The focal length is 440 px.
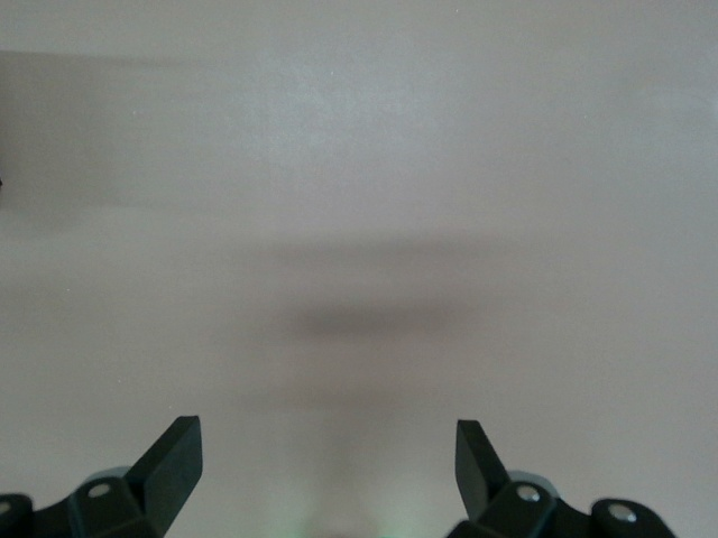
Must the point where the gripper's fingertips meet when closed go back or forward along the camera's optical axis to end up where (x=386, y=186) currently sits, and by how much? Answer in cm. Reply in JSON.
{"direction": "forward", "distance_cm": 38.2}

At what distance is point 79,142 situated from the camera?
0.53 meters

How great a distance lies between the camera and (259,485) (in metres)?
0.64

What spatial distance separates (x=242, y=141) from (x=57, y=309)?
0.34 meters

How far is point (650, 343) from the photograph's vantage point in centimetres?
60.2

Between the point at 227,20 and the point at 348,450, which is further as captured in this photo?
the point at 348,450

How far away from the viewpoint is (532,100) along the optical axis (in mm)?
527

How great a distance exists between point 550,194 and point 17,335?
727 mm

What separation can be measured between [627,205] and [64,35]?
71.6 cm

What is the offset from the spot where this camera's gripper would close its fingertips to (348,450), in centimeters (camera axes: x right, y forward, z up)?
(-0.9, 46.4, -20.1)

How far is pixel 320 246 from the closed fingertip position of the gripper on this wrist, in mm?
409

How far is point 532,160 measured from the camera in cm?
54.3

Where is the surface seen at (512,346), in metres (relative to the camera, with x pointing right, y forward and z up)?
(0.207, 0.598, -0.105)

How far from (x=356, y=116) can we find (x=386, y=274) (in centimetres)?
20.1

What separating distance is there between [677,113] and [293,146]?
1.566 feet

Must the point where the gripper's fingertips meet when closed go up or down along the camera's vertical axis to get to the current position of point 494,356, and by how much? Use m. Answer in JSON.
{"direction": "down", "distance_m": 0.060}

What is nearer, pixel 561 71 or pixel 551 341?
pixel 561 71

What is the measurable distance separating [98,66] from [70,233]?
0.21 meters

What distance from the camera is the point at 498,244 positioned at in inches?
22.28

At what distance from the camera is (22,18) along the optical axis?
1.617ft

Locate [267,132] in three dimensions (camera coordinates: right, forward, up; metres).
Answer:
(-0.115, 0.528, 0.168)

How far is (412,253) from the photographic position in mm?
566

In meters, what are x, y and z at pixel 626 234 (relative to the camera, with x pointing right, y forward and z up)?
(0.348, 0.567, 0.047)

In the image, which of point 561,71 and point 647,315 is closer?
point 561,71

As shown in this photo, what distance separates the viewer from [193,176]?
21.15 inches
